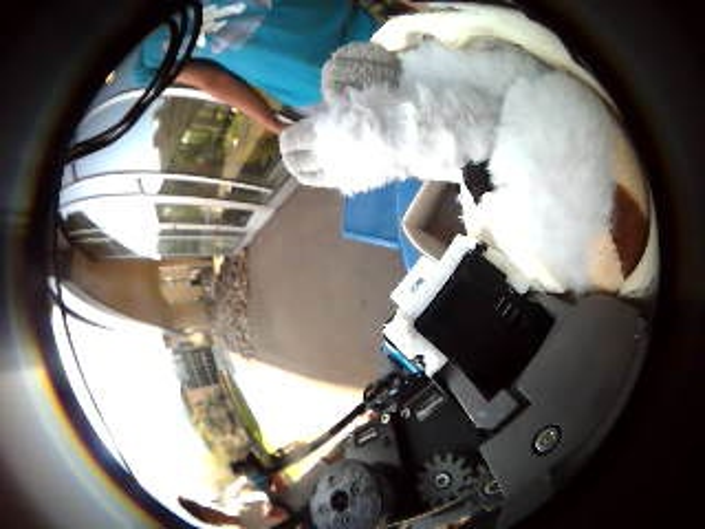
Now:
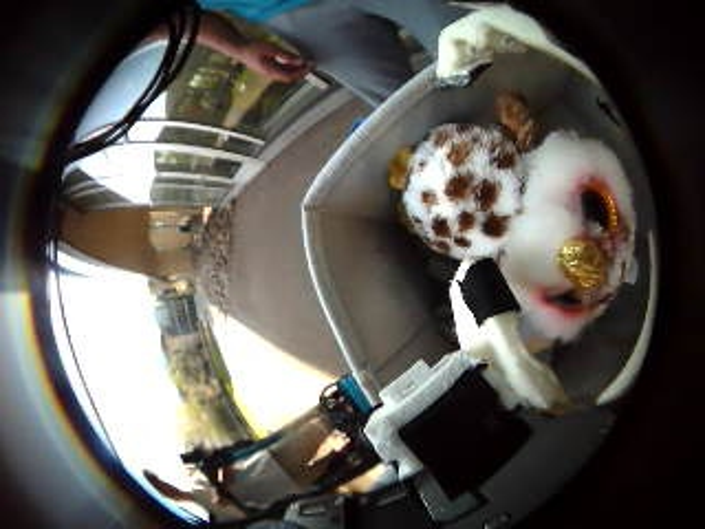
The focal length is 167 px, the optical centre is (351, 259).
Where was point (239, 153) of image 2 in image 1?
[245, 201]
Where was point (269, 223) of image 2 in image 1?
[287, 262]
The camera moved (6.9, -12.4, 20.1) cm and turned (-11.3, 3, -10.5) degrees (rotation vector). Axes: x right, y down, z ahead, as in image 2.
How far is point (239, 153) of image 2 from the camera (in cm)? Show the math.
Match in image 1: (245, 201)
Lens distortion: too large to triangulate
Depth by eye ~ 181.5 cm
